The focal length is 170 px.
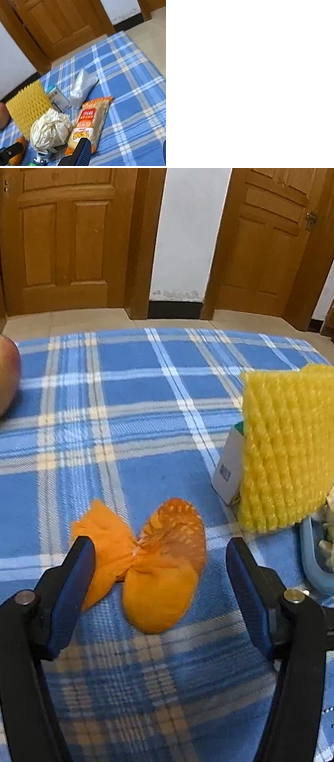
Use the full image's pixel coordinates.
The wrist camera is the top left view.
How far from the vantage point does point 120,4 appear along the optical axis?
1602mm

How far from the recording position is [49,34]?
198.5cm

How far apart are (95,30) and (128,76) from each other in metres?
1.77

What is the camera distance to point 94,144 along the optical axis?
0.21 metres

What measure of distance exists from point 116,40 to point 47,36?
1729 millimetres

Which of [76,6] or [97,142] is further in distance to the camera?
[76,6]

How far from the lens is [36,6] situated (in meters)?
1.77

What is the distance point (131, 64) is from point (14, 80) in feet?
6.22

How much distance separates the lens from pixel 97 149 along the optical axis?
21.1cm

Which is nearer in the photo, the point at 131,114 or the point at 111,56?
the point at 131,114

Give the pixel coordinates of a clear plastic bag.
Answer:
(82, 88)

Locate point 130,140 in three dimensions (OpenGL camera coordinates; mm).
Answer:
(57, -72, -193)

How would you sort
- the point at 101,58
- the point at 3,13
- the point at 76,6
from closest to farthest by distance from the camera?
the point at 101,58 < the point at 3,13 < the point at 76,6

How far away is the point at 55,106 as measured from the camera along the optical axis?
300 millimetres

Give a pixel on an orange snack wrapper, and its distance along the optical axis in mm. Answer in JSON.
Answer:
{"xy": [90, 121], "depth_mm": 226}

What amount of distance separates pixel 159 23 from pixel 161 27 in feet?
0.34

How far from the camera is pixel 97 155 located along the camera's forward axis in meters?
0.20

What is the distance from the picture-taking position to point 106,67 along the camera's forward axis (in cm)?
34.4

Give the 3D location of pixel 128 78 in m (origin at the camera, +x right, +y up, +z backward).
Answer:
(0.078, 0.008, -0.279)
